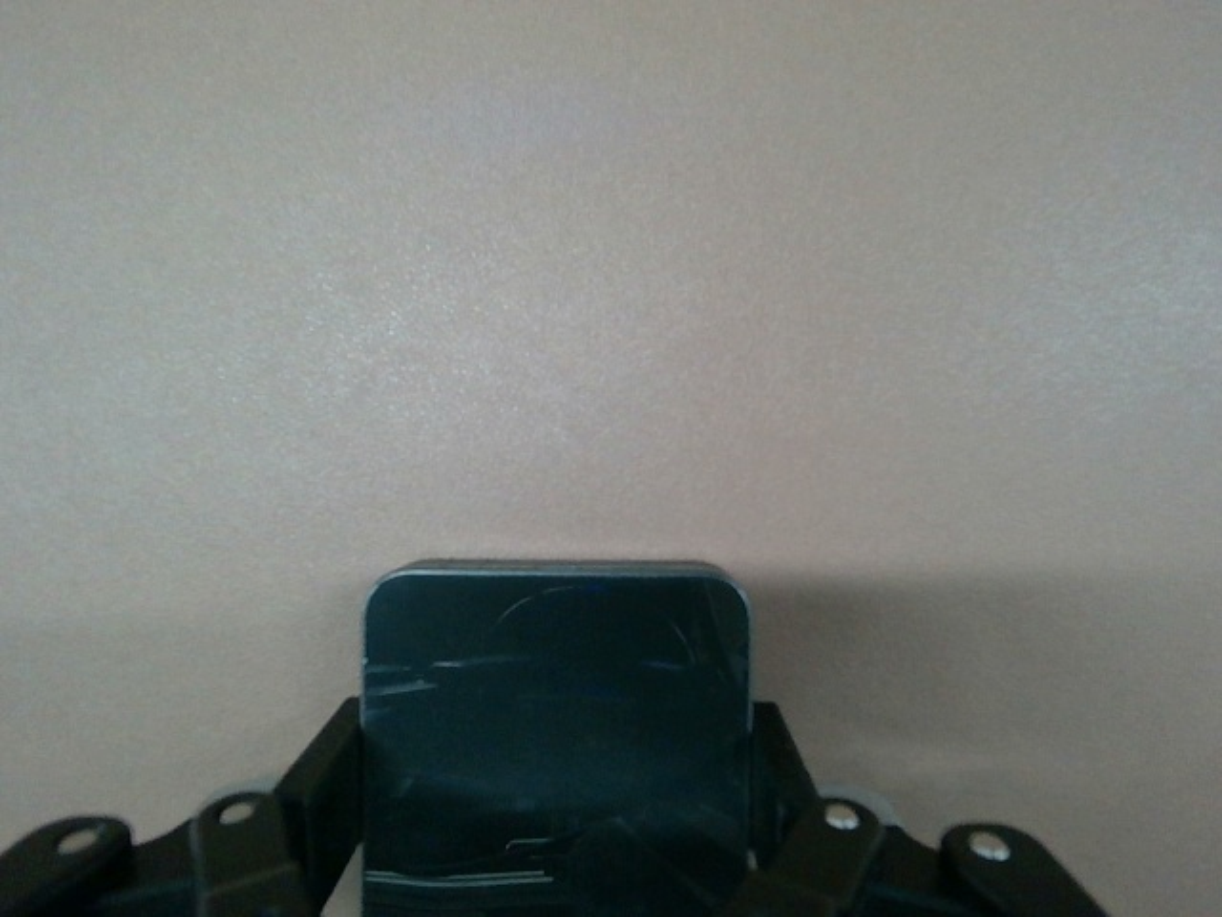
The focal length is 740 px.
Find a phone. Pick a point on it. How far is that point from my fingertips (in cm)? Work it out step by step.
Where the fingertips would meet: at (567, 730), depth ≈ 16.4 cm
Phone: at (558, 707), depth ≈ 13.2 cm
Ahead = object depth - fingertip depth = 13.2 - 16.4 = -3.2 cm
Right of the fingertips ≈ 0.1 cm
Down from the fingertips ≈ -1.6 cm
Straight-line distance = √(ahead² + right² + down²) = √((-3.2)² + 0.1² + (-1.6)²) = 3.6 cm
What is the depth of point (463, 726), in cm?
13.2
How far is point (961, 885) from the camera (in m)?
0.097
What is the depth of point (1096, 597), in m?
0.149
